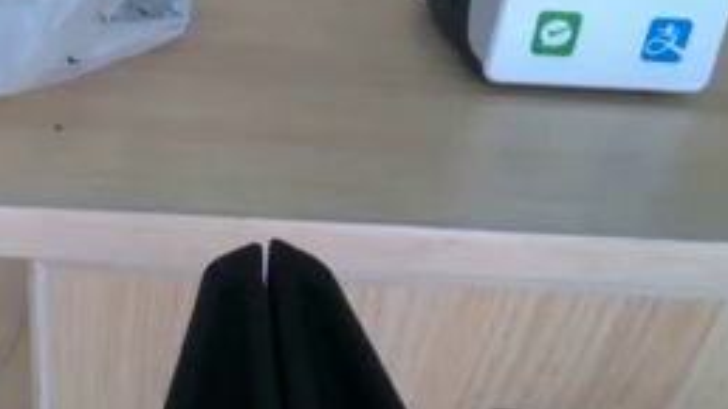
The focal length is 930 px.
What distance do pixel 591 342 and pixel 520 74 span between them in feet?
0.358

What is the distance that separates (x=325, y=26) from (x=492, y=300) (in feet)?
0.475

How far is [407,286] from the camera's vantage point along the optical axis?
317mm

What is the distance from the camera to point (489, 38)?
1.251ft

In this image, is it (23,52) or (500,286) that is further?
(500,286)

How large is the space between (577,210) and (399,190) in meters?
0.060

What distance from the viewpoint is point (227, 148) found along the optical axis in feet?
1.024

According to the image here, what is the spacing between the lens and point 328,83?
0.361 meters

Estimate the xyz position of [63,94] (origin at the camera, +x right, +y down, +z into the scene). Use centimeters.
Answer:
(-10.8, -3.9, 32.2)

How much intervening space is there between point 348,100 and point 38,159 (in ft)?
0.388

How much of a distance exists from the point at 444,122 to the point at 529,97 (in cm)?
4.6

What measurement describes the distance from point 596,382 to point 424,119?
11.6 cm

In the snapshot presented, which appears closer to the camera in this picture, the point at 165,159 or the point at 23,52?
the point at 23,52

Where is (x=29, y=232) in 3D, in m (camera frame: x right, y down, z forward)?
(-0.106, 0.009, 0.277)

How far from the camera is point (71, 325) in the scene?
0.998 ft

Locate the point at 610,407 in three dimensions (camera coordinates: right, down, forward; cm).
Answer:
(9.1, 7.8, 36.5)

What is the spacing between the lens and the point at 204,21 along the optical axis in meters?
0.389

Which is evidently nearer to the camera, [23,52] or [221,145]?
[23,52]

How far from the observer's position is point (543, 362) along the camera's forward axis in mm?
347

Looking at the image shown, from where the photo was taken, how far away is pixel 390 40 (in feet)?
1.316

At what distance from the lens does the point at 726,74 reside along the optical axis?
16.87 inches
